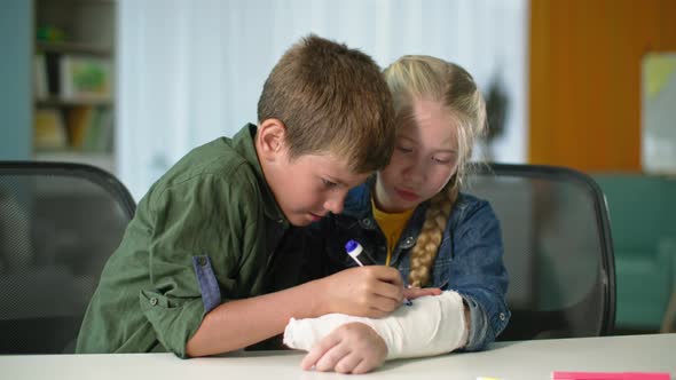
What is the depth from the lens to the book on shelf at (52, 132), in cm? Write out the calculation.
Opposite edges: (49, 108), (49, 150)
True size parallel to the image plane ≈ 16.0 cm
Size in the image = 150 - 108 = 42 px
Focal length ≈ 1310 px
Distance = focal length · true size / size in the image = 1310 · 16.0 / 42 = 499.0 cm
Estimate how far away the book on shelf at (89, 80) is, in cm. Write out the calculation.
Opposite edges: (60, 77), (112, 77)
True size parallel to the image plane ≈ 20.2 cm
Size in the image = 112 - 60 = 52 px
Distance = focal length · true size / size in the image = 1310 · 20.2 / 52 = 508.9 cm
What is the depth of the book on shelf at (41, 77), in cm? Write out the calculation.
Opposite edges: (39, 54), (41, 100)
True size parallel to the image plane ≈ 17.1 cm
Size in the image = √((41 - 39)² + (100 - 54)²) = 46 px
Distance = focal length · true size / size in the image = 1310 · 17.1 / 46 = 487.0 cm
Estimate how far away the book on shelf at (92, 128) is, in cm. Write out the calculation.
Opposite edges: (66, 128), (113, 128)
True size parallel to the image plane ≈ 18.7 cm
Size in the image = 113 - 66 = 47 px
Distance = focal length · true size / size in the image = 1310 · 18.7 / 47 = 521.2 cm
